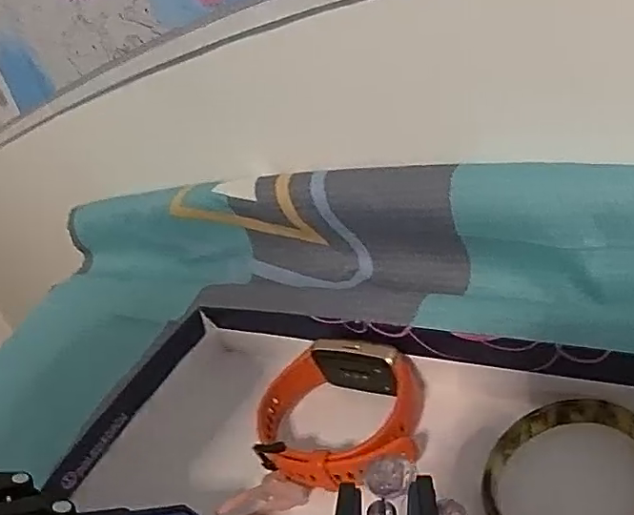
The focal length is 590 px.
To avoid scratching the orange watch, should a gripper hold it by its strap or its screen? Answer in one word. Strap
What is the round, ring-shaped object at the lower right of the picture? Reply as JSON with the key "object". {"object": "bangle"}
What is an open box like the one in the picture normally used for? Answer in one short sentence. It is normally used for holding and storing things.
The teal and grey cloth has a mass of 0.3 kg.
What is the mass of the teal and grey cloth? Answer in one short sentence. The cloth has a mass of 0.3 kg.
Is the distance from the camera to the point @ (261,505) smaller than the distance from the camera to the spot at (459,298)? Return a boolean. true
